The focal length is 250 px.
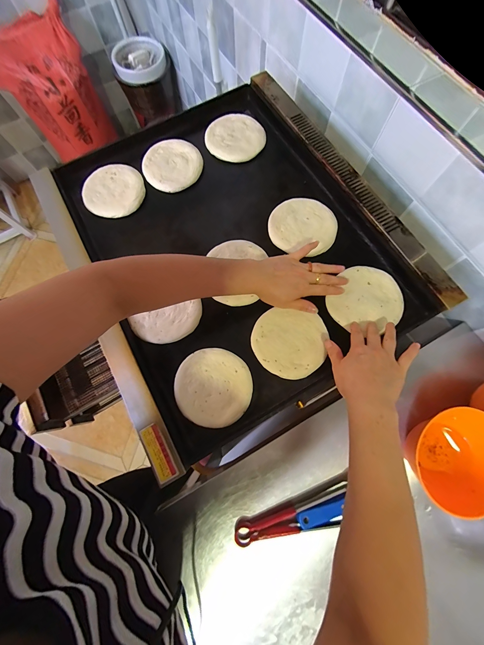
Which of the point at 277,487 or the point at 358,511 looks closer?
the point at 358,511

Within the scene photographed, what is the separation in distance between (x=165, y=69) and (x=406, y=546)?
74.64 inches

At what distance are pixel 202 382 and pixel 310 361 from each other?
18.5 cm

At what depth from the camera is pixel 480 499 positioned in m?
0.412

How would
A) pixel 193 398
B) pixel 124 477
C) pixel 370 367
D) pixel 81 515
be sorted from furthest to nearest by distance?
pixel 124 477
pixel 193 398
pixel 370 367
pixel 81 515

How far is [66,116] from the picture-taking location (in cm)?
125.6

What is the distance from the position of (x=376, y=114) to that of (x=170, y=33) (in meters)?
1.391

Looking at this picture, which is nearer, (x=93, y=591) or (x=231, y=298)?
(x=93, y=591)

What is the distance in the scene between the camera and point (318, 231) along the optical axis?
488mm

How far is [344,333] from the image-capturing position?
0.443 m

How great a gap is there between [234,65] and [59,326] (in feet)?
3.612

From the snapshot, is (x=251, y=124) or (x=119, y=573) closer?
(x=119, y=573)

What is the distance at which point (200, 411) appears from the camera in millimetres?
410

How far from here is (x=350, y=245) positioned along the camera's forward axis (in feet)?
1.649

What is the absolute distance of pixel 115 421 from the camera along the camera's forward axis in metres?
1.221

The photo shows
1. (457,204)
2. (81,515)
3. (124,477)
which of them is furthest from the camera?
(124,477)

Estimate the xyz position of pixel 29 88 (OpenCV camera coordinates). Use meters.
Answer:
(-0.958, -1.053, 1.140)

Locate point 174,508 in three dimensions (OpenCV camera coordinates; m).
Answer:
(-0.127, 0.349, 0.475)

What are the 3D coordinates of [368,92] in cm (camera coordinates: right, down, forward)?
(25.1, -45.7, 50.2)

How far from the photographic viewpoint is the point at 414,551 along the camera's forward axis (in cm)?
23.1

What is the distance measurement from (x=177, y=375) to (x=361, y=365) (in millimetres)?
283

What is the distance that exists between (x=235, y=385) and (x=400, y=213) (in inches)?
20.67

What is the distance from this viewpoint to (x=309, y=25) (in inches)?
21.72
